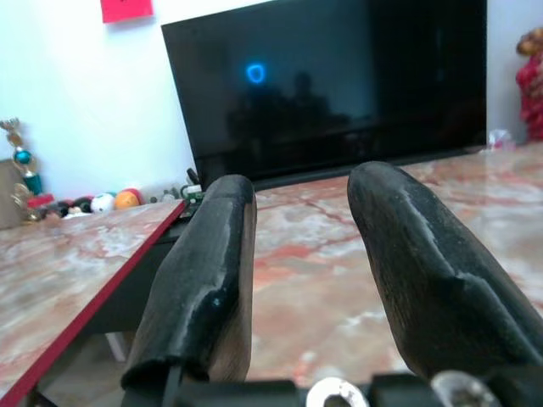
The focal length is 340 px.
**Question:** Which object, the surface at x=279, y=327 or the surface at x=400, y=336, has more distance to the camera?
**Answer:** surface at x=279, y=327

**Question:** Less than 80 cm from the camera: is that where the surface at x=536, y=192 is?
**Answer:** yes

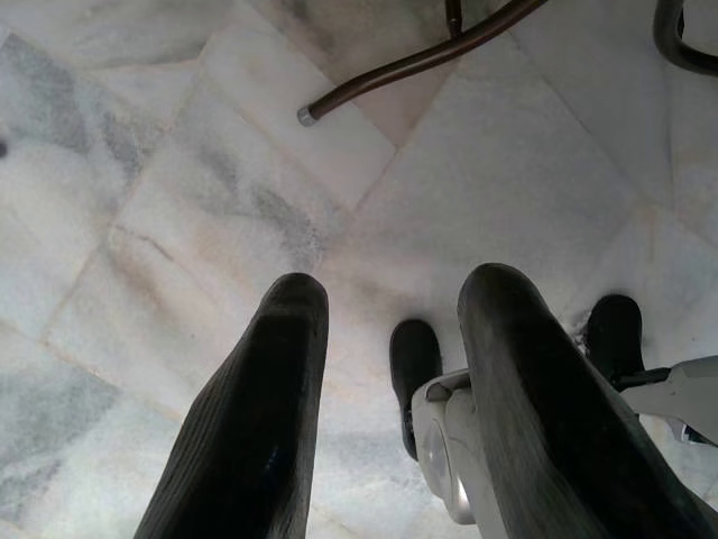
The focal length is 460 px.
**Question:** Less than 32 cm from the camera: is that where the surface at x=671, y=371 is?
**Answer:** no

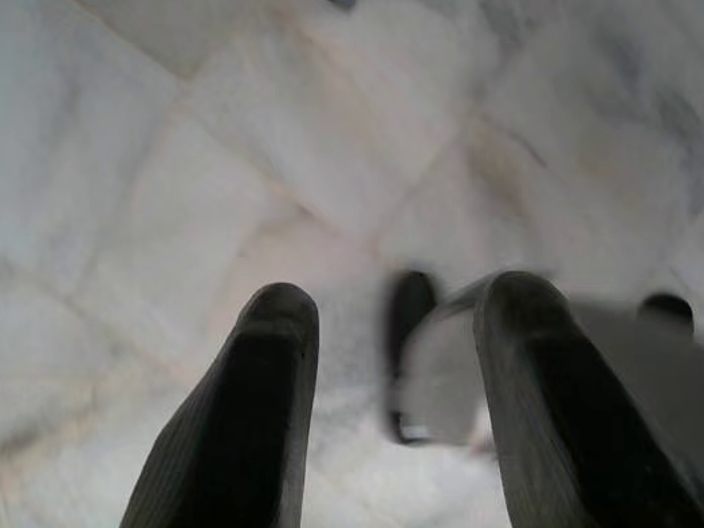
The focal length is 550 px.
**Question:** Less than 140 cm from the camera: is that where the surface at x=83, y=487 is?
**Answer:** yes

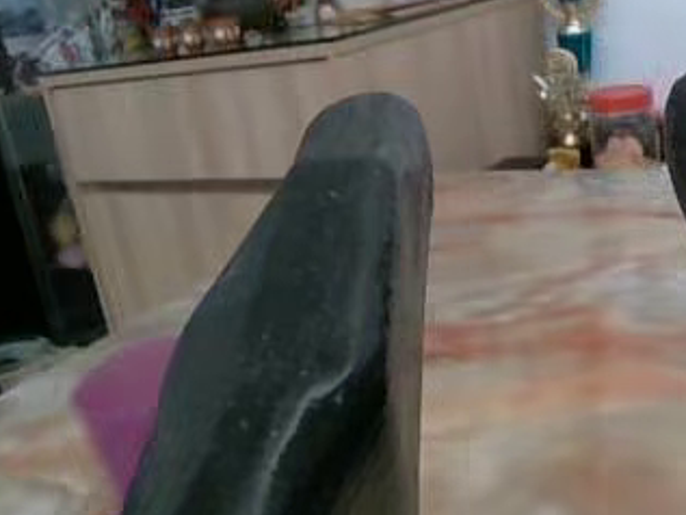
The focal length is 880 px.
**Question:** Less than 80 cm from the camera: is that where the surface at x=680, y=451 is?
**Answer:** yes

